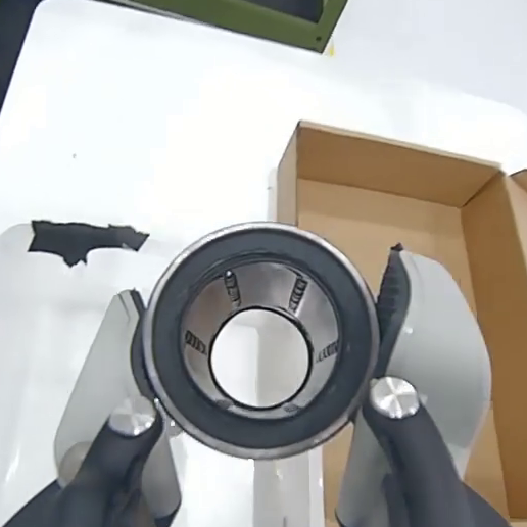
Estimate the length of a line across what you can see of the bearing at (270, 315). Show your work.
Real size: about 5.0 cm
Edges: (214, 449), (306, 231)
Size in the image = sqrt((306 - 214)^2 + (449 - 231)^2) = 237 px
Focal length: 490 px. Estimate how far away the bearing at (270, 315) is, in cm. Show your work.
Depth = focal length * real size / size in the image = 490 * 5.0 / 237 = 10.3 cm
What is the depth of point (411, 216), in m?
0.490
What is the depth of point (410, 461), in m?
0.079
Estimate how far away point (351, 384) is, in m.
0.102
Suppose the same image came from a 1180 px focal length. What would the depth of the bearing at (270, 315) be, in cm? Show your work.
Depth = focal length * real size / size in the image = 1180 * 5.0 / 237 = 24.9 cm
